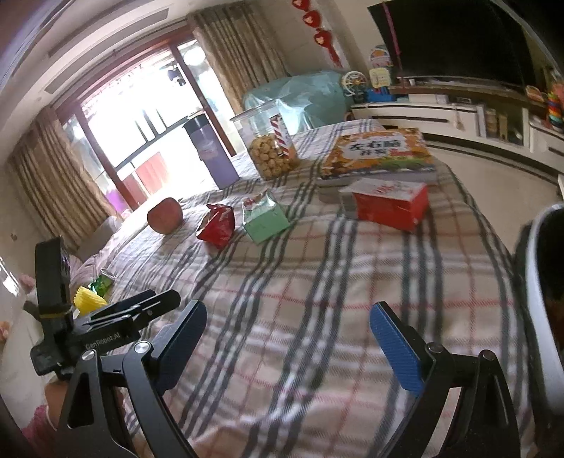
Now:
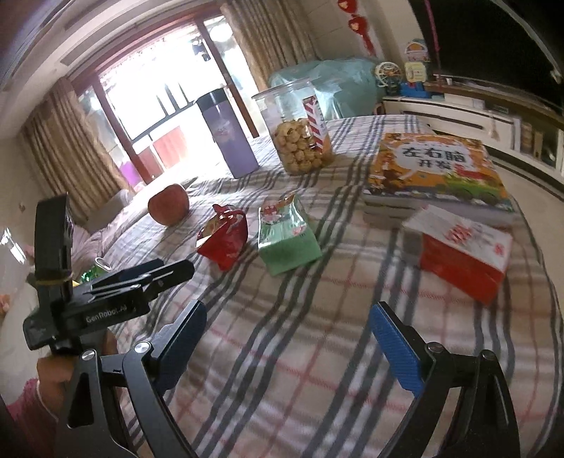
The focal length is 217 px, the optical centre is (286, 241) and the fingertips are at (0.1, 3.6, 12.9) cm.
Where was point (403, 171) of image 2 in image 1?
[347, 161]
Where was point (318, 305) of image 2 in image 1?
[289, 256]
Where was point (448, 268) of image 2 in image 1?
[376, 213]
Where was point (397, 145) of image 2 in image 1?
[346, 144]
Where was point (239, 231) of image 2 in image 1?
[228, 222]
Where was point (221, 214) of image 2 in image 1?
[214, 207]
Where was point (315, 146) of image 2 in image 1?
[283, 154]
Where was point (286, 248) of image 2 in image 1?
[263, 221]
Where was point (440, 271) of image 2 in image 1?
[372, 217]
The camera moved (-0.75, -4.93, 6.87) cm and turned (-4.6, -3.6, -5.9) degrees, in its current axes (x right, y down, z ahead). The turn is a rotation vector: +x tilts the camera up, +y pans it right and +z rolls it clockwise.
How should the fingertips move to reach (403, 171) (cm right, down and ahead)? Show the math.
In image 1: (347, 161)
Lens distortion: too large to triangulate
Depth by eye ≈ 19.4 cm
Right of the camera ≈ 12.2 cm
Down from the camera ≈ -7.3 cm
From the fingertips = (right, down, depth) - fingertips = (12.2, -7.3, 19.4) - (0.1, 3.6, 12.9) = (12.1, -10.9, 6.5) cm
Is that point where the fingertips would close? no
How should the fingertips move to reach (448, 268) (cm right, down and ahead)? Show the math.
In image 1: (376, 213)
Lens distortion: too large to triangulate
Depth by eye ≈ 11.2 cm
Right of the camera ≈ 10.6 cm
Down from the camera ≈ 1.8 cm
From the fingertips = (right, down, depth) - fingertips = (10.6, 1.8, 11.2) - (0.1, 3.6, 12.9) = (10.5, -1.8, -1.7) cm
Is that point where the fingertips would close? no
